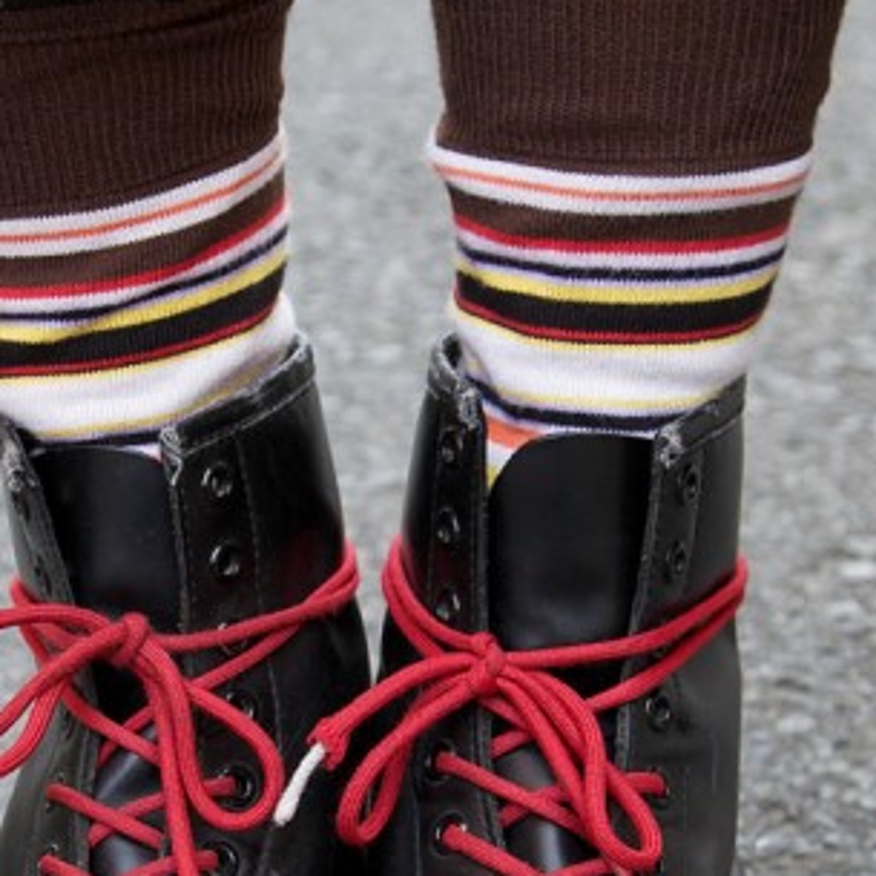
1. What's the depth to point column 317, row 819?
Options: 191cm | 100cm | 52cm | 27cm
100cm
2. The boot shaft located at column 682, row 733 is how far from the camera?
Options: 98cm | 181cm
98cm
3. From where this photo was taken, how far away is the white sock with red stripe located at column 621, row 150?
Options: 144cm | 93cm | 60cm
93cm
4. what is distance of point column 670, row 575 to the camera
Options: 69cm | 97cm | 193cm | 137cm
97cm
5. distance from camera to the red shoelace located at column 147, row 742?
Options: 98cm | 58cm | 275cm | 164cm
98cm
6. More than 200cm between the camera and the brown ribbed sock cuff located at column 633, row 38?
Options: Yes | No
No
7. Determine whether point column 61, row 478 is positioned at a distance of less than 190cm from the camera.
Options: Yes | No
Yes
